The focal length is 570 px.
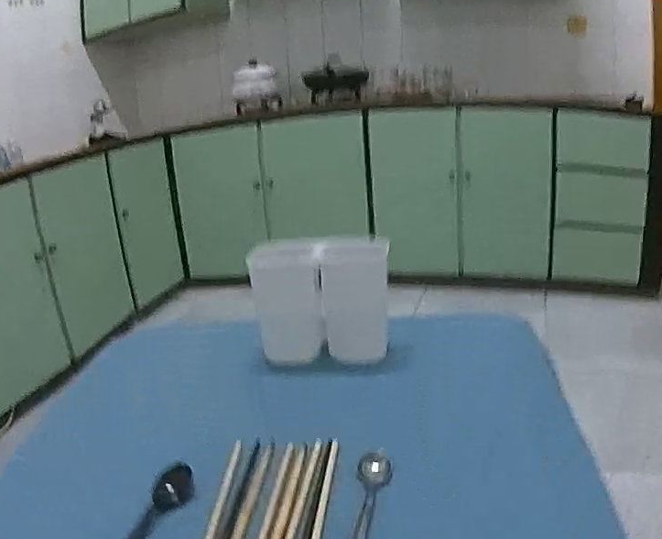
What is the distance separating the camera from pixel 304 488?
0.41 meters

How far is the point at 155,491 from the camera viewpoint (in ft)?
1.36

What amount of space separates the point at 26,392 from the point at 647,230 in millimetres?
2377

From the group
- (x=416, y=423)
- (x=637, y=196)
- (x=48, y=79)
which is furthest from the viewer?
(x=48, y=79)

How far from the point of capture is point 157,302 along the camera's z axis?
2505 mm

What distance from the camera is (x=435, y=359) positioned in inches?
24.03

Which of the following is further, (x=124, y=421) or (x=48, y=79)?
(x=48, y=79)

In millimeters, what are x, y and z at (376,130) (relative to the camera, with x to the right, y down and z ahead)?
(171, -567, 2235)

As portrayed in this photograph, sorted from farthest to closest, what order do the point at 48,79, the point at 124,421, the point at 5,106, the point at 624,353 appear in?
the point at 48,79
the point at 5,106
the point at 624,353
the point at 124,421

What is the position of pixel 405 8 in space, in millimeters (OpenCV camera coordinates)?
(314, -1299, 2543)

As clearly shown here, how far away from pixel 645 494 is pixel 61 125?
9.272ft

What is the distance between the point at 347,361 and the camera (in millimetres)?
625

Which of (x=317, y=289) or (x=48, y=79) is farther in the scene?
(x=48, y=79)

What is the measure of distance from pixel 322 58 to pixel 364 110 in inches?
27.45

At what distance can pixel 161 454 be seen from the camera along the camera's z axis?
48.7cm

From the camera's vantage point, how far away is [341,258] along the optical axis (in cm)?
58.6

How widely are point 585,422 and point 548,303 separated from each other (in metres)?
0.85

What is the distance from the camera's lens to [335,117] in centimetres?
226.9

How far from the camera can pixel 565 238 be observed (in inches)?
83.38

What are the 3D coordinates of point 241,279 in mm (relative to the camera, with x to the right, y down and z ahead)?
(-422, 37, 2648)

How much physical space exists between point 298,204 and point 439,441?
2041 millimetres

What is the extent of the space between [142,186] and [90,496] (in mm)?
2118
